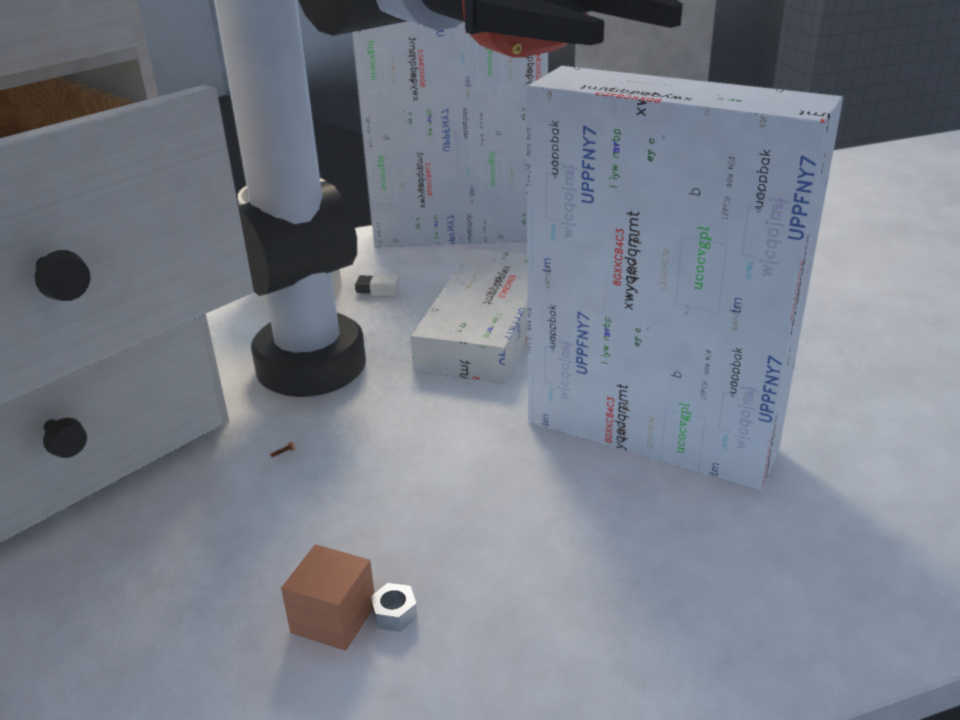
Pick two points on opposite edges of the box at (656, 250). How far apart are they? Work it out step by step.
Real size ~ 27.8 cm
Endpoints: (620, 448), (687, 80)
Size in the image = sqrt((687 - 620)**2 + (448 - 80)**2) = 374 px
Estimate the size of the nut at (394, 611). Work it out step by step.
Real size ~ 2.9 cm
Endpoints: (394, 584), (394, 630)
Size in the image = 630 - 584 = 46 px
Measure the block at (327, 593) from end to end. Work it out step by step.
Real size ~ 5.5 cm
Endpoints: (313, 640), (341, 552)
Size in the image = sqrt((341 - 313)**2 + (640 - 552)**2) = 92 px
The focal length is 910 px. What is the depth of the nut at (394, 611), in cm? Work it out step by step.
Distance = focal length * real size / size in the image = 910 * 2.9 / 46 = 57.4 cm
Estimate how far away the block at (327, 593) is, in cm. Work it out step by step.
Distance = focal length * real size / size in the image = 910 * 5.5 / 92 = 54.4 cm
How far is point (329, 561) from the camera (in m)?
0.565
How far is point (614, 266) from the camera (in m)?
0.635
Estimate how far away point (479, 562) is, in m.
0.615
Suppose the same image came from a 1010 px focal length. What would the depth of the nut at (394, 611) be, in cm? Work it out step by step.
Distance = focal length * real size / size in the image = 1010 * 2.9 / 46 = 63.7 cm
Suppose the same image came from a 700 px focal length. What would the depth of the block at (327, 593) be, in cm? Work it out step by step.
Distance = focal length * real size / size in the image = 700 * 5.5 / 92 = 41.8 cm
